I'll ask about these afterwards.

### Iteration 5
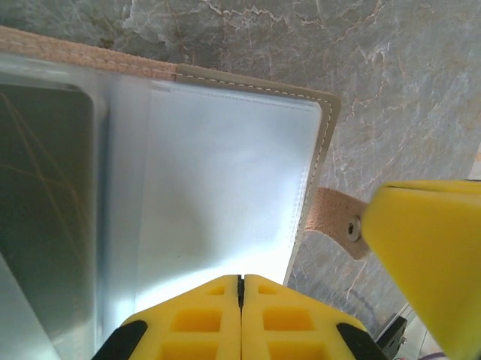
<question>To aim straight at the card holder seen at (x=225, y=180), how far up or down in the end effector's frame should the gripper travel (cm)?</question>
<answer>Move 3.0 centimetres up.</answer>
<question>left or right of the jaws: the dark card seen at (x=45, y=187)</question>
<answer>For the dark card seen at (x=45, y=187), it's left.</answer>
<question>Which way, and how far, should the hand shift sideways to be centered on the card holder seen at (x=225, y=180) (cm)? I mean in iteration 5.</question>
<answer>Estimate: 0.5 centimetres to the left.</answer>

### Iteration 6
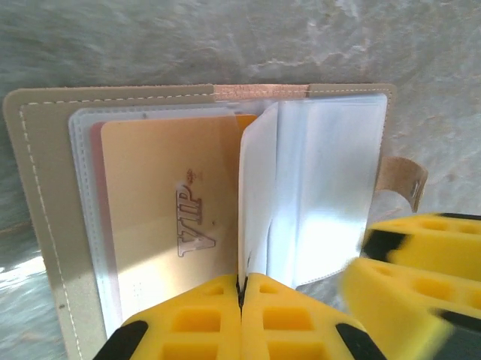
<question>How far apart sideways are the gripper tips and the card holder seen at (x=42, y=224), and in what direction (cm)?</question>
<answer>6.1 centimetres to the left to line up with the card holder seen at (x=42, y=224).</answer>
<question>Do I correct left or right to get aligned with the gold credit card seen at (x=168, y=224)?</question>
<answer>For the gold credit card seen at (x=168, y=224), it's left.</answer>
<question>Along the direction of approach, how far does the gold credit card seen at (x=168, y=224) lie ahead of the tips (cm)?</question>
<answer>Roughly 1.9 centimetres ahead of the tips.</answer>

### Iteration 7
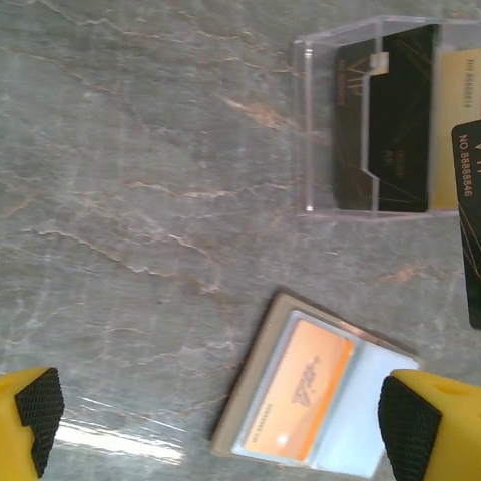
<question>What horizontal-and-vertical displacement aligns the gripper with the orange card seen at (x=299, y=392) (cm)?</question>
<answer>About 5.1 centimetres to the right and 12.6 centimetres down.</answer>
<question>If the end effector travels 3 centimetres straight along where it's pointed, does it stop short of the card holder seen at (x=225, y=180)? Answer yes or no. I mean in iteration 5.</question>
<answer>No</answer>

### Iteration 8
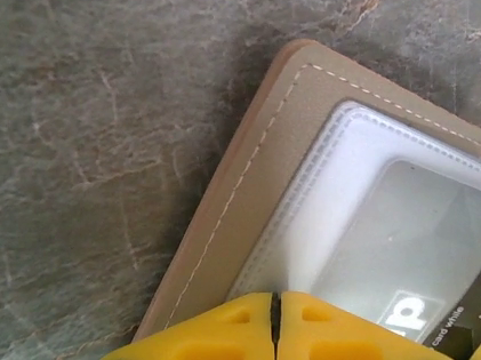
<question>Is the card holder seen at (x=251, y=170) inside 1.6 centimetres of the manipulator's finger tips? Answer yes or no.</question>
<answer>No</answer>
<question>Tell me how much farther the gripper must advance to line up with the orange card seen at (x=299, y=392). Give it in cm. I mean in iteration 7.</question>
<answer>11.7 centimetres more.</answer>
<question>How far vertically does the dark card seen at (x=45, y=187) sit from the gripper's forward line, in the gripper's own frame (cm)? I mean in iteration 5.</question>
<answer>You need 3.9 centimetres up.</answer>
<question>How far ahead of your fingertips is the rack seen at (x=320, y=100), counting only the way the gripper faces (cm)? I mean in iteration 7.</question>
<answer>It's 18.2 centimetres.</answer>
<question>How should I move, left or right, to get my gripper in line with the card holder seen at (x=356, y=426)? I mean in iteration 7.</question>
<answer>I'd say right.</answer>
